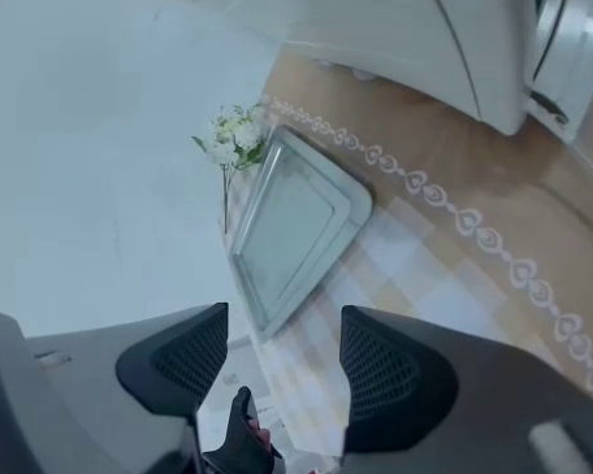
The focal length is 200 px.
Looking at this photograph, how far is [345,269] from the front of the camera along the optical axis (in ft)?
0.679

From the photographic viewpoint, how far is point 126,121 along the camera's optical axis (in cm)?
36.6

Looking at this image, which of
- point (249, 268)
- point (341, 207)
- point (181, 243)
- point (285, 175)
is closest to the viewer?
point (341, 207)

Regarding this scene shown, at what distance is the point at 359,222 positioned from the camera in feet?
0.582

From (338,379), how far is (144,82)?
758mm

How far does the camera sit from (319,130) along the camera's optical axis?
22.9cm

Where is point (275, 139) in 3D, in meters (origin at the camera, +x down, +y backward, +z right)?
(-0.157, -0.292, -0.034)

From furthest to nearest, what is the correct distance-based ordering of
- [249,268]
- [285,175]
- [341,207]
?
[249,268] → [285,175] → [341,207]

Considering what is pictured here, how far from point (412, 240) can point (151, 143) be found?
2.064ft

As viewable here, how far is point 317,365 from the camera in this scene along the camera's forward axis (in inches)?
9.50

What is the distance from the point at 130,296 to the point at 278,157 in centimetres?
66.1

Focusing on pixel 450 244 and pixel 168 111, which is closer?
pixel 450 244

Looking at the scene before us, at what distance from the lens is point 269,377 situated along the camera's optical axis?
33.8cm

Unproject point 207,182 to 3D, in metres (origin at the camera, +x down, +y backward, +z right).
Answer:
(-0.168, -0.570, -0.282)

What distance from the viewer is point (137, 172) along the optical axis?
17.16 inches

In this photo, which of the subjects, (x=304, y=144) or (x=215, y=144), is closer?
(x=304, y=144)

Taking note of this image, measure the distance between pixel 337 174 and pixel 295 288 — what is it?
0.156m

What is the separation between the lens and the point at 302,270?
0.259 meters

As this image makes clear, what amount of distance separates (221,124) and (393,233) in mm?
319

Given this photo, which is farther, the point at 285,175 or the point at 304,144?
the point at 285,175

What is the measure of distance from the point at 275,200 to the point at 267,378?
0.339m

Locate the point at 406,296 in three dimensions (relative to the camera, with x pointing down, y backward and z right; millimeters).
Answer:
(52, -155, 93)

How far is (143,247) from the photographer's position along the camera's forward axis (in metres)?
0.517
